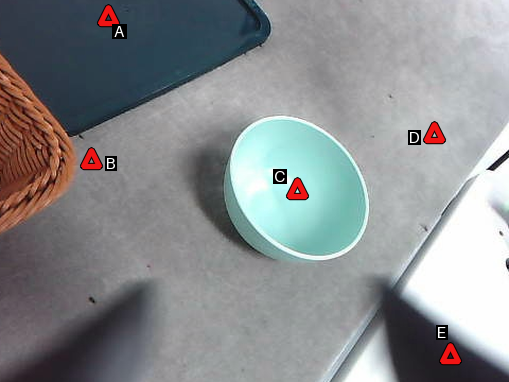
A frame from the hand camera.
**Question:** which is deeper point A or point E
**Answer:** point A

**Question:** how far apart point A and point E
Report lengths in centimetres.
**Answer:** 41.1

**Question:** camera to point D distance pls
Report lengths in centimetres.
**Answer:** 55.3

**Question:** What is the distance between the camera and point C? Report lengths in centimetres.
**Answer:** 42.0

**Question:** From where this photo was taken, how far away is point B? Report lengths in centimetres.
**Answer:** 35.8

